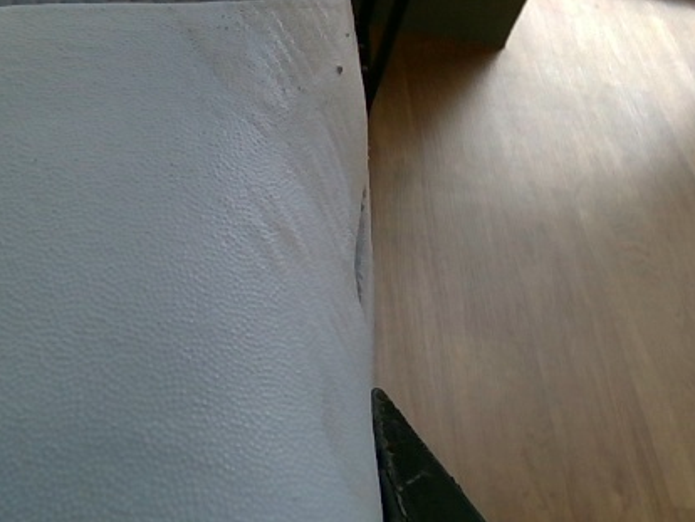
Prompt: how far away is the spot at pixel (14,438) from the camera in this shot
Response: 5.8 centimeters

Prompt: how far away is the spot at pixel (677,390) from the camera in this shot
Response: 74.1 centimeters

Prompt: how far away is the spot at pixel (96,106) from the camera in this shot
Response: 7.2 centimeters

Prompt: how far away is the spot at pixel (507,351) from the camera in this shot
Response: 70.8 centimeters

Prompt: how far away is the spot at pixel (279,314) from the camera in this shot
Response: 7.0 centimeters

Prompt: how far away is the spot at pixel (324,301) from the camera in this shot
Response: 7.6 centimeters

